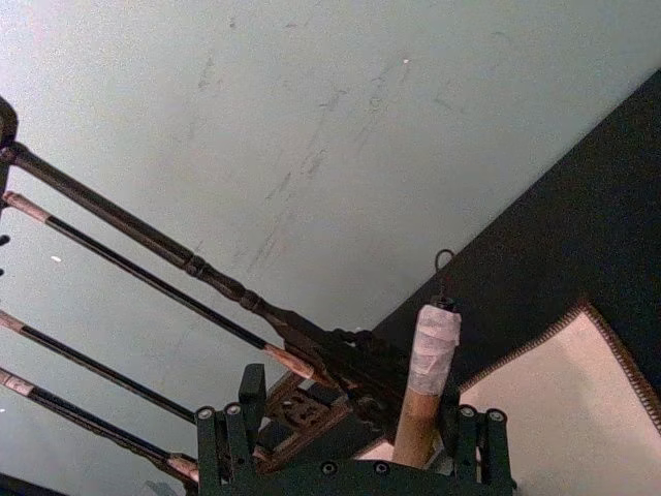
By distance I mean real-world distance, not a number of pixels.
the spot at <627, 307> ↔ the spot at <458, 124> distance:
193 mm
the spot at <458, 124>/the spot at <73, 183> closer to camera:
the spot at <73, 183>
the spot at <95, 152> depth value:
404 mm
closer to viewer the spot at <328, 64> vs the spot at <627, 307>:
the spot at <627, 307>
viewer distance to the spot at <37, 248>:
488 mm
